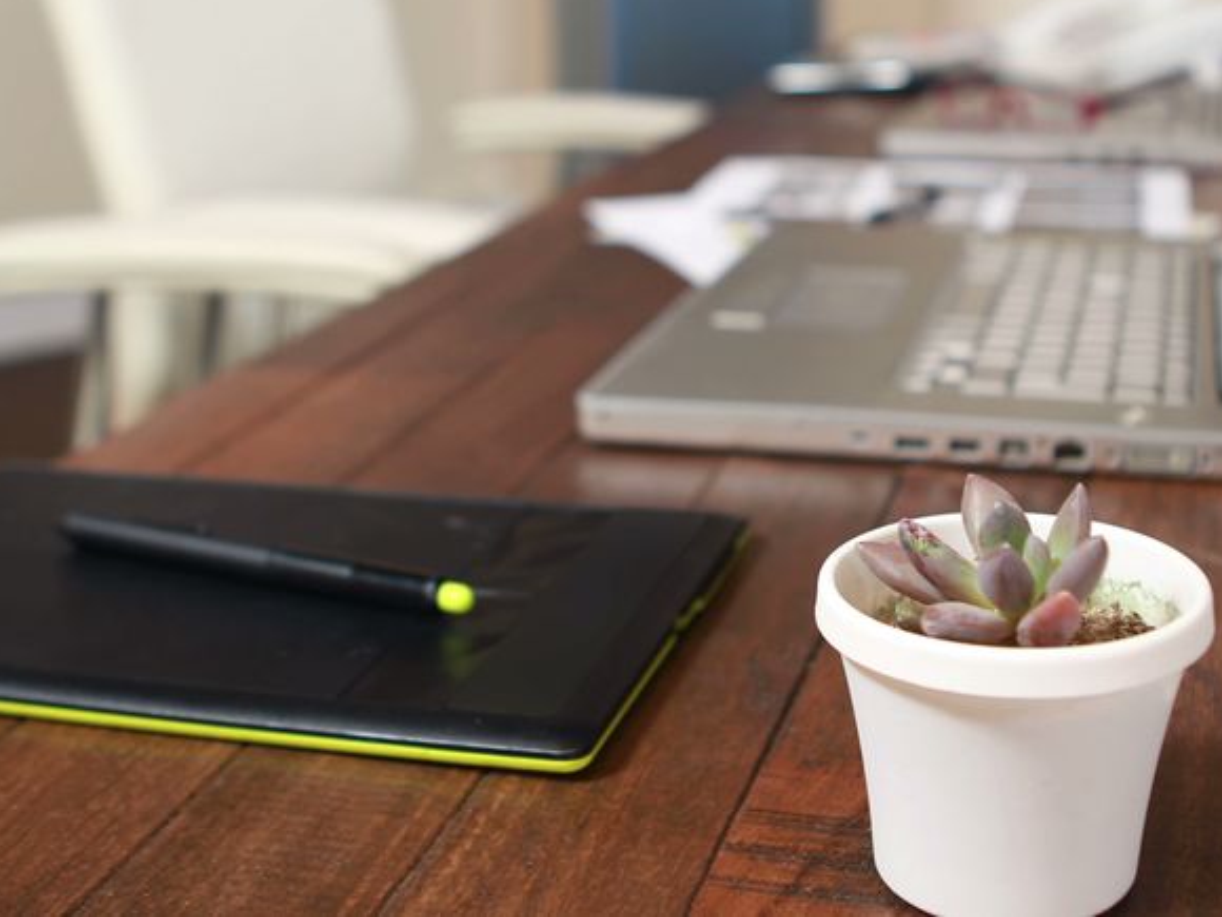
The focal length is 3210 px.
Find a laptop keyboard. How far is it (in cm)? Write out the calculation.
Location: (1069, 323)
Opposite edges: (921, 334), (1210, 315)
Apparent span = sqrt((1210 - 921)^2 + (334 - 315)^2) = 290 px
True span: about 11.0 cm
Distance from the camera = focal length * true span / apparent span = 3210 * 11.0 / 290 = 121.8 cm
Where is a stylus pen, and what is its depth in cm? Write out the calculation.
Location: (266, 563)
Opposite edges: (62, 525), (477, 599)
Apparent span = sqrt((477 - 62)^2 + (599 - 525)^2) = 422 px
True span: about 12.6 cm
Distance from the camera = focal length * true span / apparent span = 3210 * 12.6 / 422 = 95.8 cm
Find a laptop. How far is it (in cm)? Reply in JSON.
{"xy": [1088, 291], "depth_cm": 127.6}
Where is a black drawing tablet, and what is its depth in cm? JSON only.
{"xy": [243, 639], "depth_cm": 93.4}
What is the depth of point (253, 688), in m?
0.900
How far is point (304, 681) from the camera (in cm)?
90.4
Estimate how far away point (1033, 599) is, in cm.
79.4
